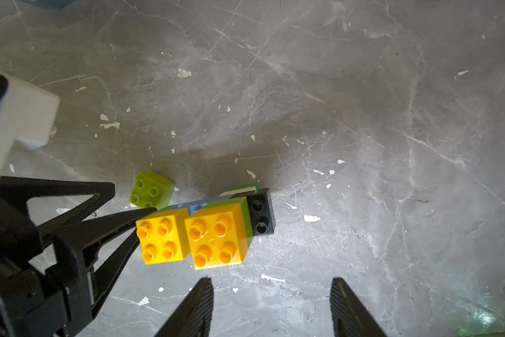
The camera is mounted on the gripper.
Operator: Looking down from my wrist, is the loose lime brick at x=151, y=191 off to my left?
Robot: Yep.
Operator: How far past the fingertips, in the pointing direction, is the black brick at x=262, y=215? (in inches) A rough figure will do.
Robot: ~3 in.
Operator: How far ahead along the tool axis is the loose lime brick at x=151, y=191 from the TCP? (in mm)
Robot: ~120 mm.
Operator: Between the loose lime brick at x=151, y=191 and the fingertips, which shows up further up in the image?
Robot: The loose lime brick at x=151, y=191.
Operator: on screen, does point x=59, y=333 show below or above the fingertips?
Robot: Below.
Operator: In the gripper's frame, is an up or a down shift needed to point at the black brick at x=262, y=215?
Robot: Down.
